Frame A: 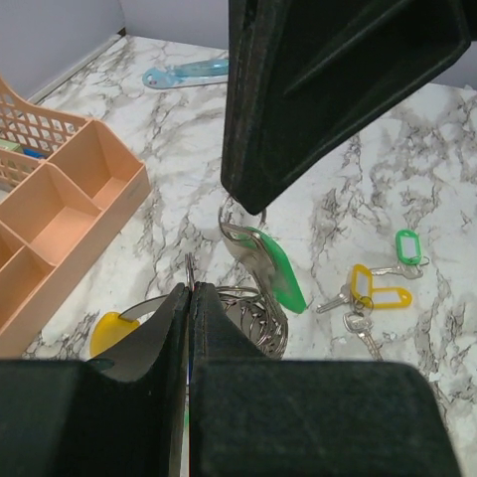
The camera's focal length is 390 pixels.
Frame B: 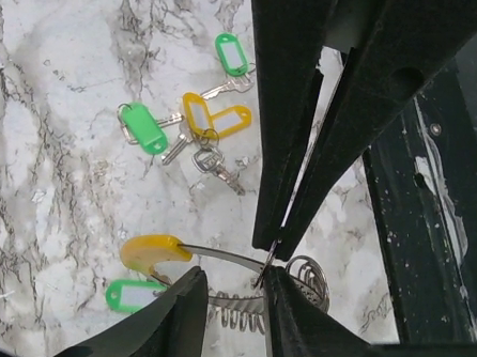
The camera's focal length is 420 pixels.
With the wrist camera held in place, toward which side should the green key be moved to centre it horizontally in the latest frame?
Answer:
right
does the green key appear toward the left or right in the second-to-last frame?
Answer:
right
